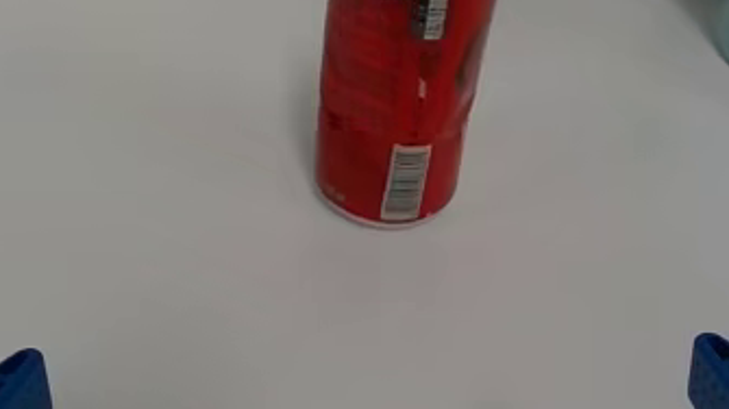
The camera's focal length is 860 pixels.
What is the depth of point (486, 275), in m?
0.272
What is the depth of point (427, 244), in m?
0.282
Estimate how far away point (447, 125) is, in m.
0.268
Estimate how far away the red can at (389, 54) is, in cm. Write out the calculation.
True size ≈ 4.7 cm
Endpoints: (325, 44), (478, 68)
Size in the image = √((478 − 325)² + (68 − 44)²) = 155 px
Depth = focal length × true size ÷ size in the image = 860 × 4.7 ÷ 155 = 26.1 cm
